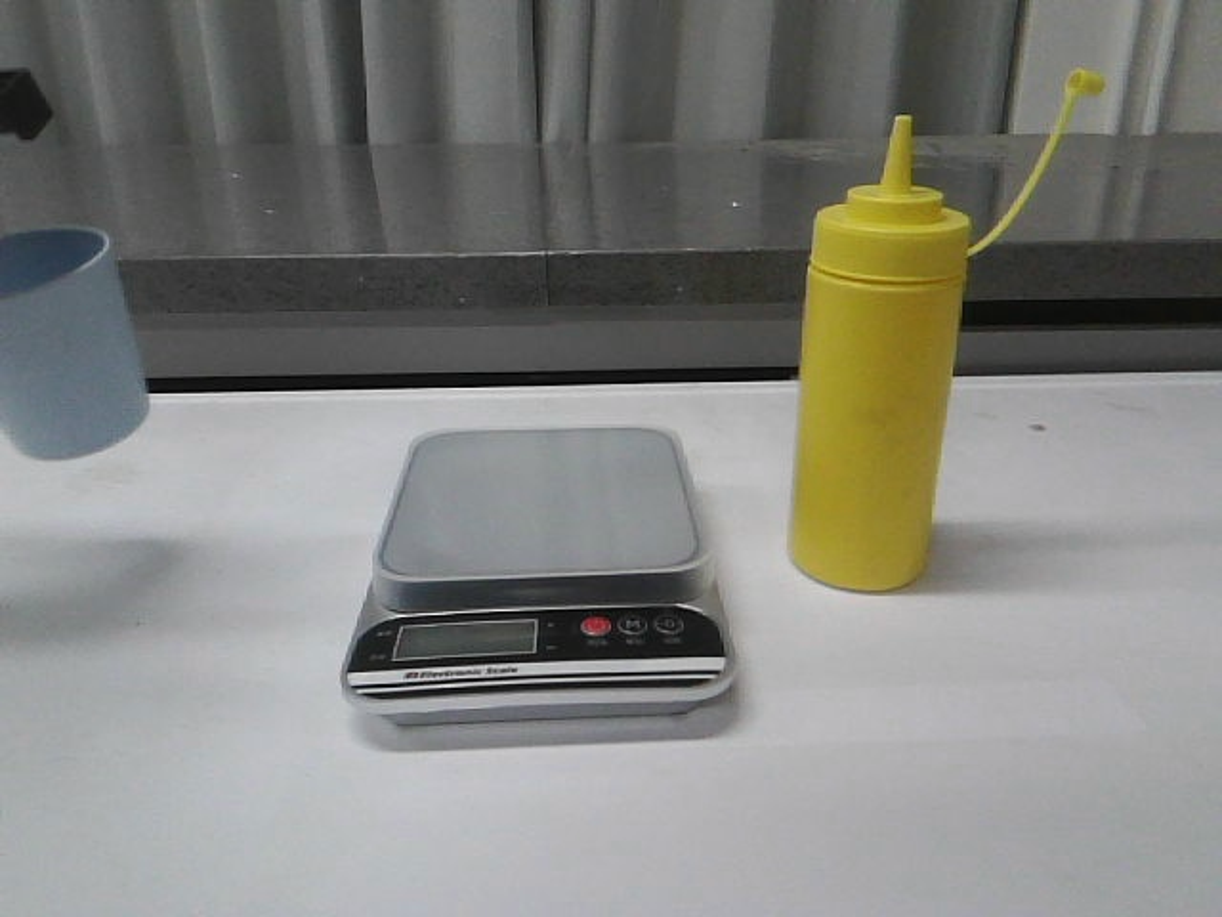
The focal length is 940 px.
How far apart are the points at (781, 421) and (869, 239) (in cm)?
24.0
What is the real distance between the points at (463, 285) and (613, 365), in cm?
12.3
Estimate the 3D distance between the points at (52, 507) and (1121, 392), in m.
0.658
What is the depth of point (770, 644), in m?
0.388
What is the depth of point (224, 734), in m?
0.344
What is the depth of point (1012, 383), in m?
0.655
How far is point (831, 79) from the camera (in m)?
1.251
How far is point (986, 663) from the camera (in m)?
0.375
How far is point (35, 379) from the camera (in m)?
0.369
